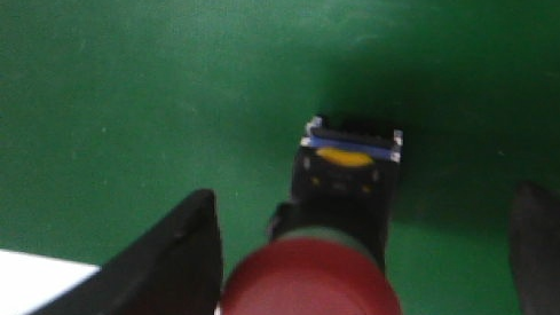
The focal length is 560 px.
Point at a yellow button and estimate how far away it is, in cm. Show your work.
Position in the image: (347, 158)
Endpoints: (316, 153), (372, 163)
Apparent size = sqrt((372 - 316)^2 + (163 - 153)^2) = 57 px
Actual size: about 1.5 cm
Distance = focal length * actual size / apparent size = 560 * 1.5 / 57 = 14.7 cm
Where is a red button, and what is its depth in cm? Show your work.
Position in the image: (306, 301)
Endpoints: (222, 301), (397, 301)
Apparent size = 397 - 222 = 175 px
Actual size: about 3.5 cm
Distance = focal length * actual size / apparent size = 560 * 3.5 / 175 = 11.2 cm
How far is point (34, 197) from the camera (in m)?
0.20
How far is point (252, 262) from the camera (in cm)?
11.3
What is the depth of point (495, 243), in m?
0.19
